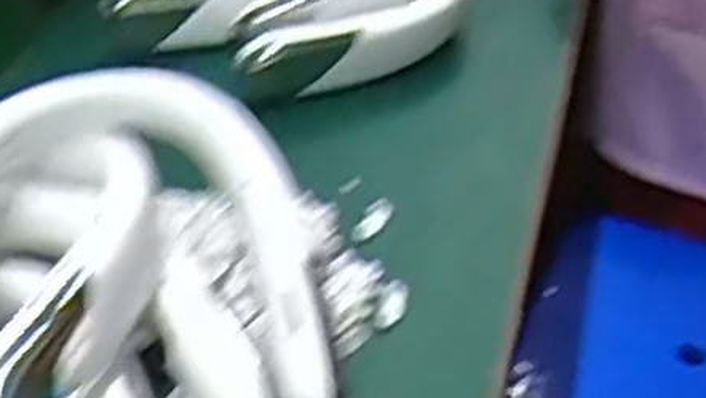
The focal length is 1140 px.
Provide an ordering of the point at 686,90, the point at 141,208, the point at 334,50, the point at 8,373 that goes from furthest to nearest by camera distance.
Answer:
the point at 686,90 → the point at 334,50 → the point at 141,208 → the point at 8,373

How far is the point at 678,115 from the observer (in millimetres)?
1045

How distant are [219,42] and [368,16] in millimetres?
108

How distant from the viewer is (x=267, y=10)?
81.0cm

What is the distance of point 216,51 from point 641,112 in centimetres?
44.5

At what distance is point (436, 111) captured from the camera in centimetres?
82.2

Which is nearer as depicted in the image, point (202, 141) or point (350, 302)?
point (202, 141)

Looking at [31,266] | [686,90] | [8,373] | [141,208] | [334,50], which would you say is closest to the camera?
[8,373]

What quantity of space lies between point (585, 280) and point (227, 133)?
1.902 feet

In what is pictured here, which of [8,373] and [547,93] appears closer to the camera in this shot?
[8,373]

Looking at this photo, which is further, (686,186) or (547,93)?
(686,186)

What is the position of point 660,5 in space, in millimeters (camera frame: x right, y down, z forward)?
(262, -165, 972)

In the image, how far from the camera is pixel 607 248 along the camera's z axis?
1.111 meters

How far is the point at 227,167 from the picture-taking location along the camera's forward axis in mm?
576

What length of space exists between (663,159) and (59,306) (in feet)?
2.375

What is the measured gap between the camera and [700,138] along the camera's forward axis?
41.45 inches

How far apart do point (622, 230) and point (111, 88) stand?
665 millimetres

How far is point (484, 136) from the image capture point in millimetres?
800

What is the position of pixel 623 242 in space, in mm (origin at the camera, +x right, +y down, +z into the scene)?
(263, 42, 1116)

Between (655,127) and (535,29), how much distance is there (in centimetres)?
26.8

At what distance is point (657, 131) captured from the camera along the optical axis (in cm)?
106.6

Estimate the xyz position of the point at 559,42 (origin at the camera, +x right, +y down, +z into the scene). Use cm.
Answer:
(15.4, -11.7, 85.2)

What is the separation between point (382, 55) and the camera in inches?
31.01
